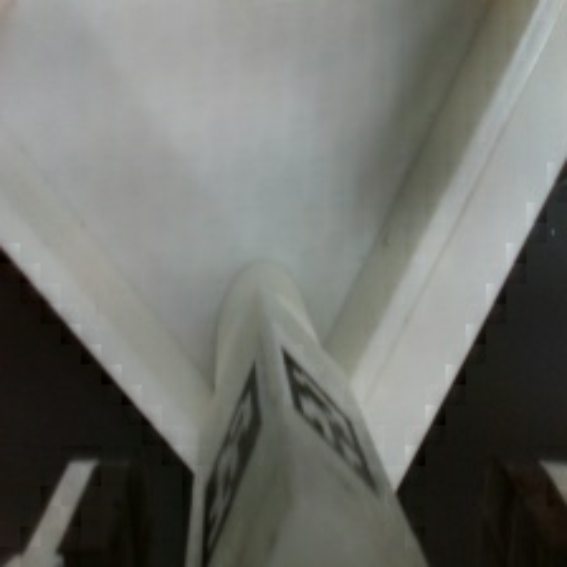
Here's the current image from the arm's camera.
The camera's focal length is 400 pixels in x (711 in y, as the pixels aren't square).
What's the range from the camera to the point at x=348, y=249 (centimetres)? 15
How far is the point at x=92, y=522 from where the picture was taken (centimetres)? 7
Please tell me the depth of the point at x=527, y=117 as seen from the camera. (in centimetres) 12
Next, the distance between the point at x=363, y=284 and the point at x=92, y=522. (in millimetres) 100
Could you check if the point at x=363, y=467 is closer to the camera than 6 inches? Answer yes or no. yes
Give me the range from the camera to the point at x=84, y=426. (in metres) 0.14
